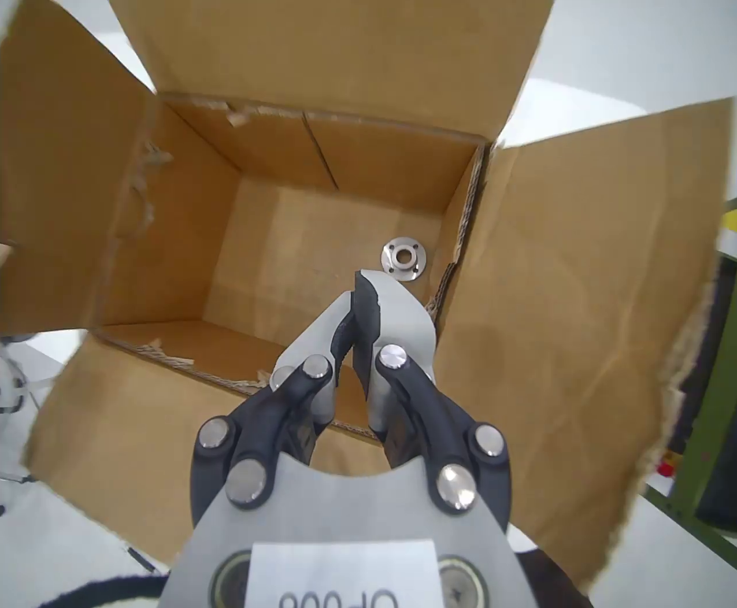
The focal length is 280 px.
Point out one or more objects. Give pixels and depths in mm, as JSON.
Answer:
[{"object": "open box", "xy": [345, 58], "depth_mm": 157}, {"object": "round metal flange", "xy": [403, 259], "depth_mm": 353}]

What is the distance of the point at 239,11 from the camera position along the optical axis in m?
0.14

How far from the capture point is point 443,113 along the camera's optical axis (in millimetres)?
182

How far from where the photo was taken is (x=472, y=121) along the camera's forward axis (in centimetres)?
18.2

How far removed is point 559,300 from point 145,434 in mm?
301

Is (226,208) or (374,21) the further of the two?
(226,208)

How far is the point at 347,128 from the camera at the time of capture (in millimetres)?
212

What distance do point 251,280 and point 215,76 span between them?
23.7 cm

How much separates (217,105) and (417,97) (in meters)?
0.17

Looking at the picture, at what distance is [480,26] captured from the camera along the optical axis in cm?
13.2

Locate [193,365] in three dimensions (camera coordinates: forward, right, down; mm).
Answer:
(227, -149, 52)

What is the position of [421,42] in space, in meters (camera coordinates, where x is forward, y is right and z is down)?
(0.144, 0.030, -0.147)

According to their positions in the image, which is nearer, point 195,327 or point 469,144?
point 469,144

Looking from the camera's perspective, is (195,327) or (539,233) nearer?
(539,233)

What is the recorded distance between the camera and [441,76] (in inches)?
6.30

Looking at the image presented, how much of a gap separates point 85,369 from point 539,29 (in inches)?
15.89

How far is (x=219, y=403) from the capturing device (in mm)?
209

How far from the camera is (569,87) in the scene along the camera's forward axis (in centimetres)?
33.6
